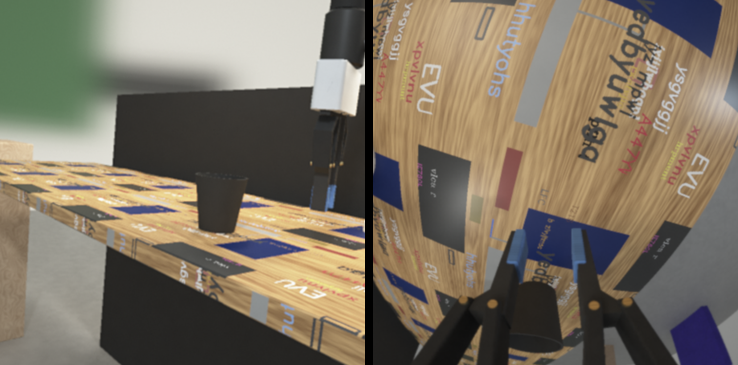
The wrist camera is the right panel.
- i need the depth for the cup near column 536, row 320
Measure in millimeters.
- 187 millimeters.
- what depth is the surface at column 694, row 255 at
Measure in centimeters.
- I'd estimate 140.1 centimeters.
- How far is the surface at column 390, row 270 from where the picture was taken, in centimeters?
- 29.0 centimeters, roughly.
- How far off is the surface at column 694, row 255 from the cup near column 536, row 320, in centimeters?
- Close to 182.9 centimeters.
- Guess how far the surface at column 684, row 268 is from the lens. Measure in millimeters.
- About 1479 millimeters from the camera.
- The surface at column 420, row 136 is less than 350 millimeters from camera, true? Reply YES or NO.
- YES.
